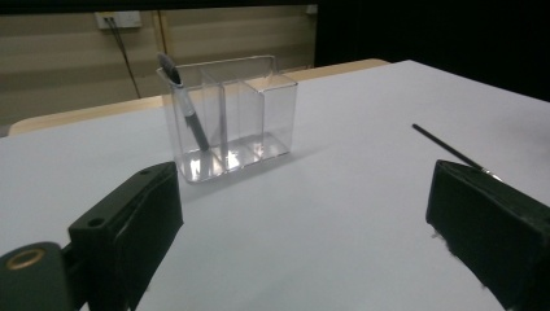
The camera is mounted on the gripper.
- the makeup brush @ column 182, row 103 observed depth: 0.233 m
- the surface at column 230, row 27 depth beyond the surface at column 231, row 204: 1.290 m
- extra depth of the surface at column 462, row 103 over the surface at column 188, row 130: 0.241 m
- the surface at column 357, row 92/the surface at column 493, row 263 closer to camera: the surface at column 493, row 263
